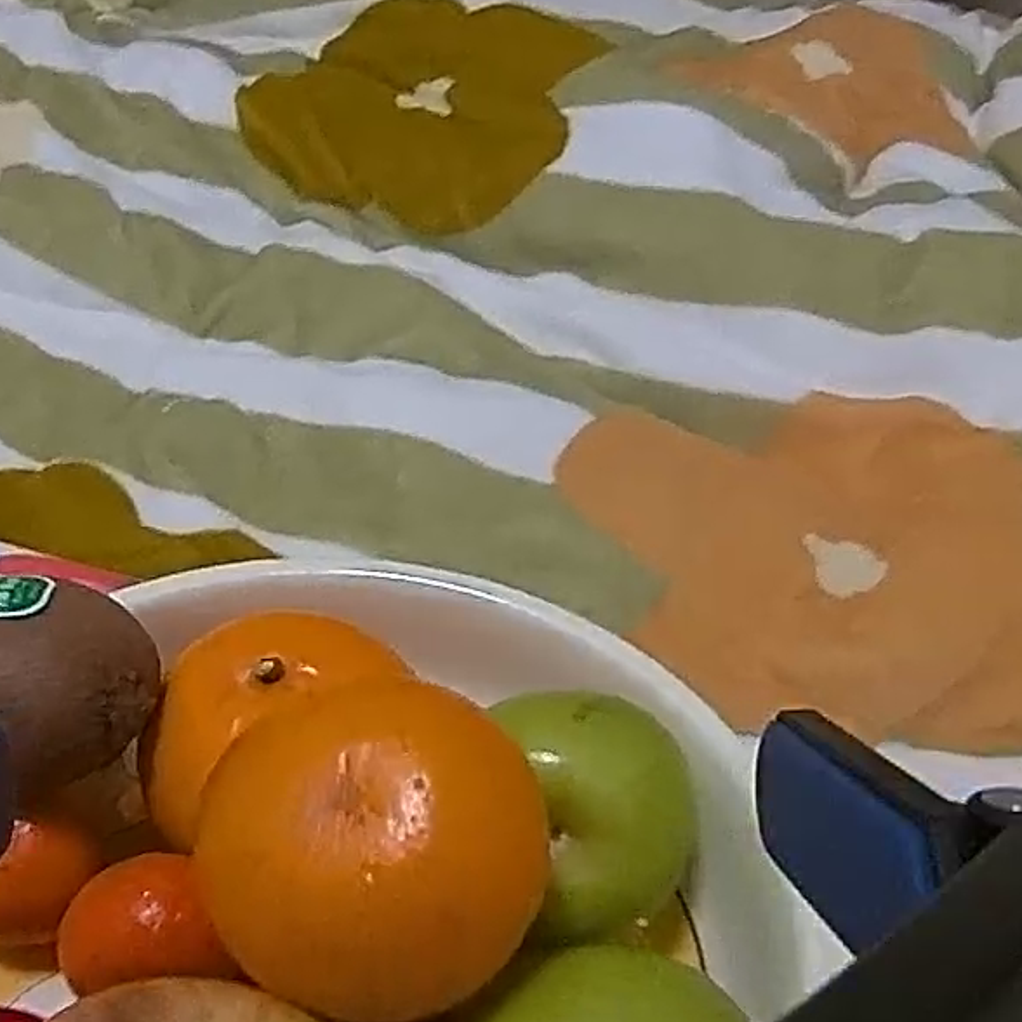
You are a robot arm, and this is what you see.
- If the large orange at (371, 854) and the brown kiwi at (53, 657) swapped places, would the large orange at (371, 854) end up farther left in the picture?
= yes
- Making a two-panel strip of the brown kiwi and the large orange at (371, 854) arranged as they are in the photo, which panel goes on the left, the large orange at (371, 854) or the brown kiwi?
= the brown kiwi
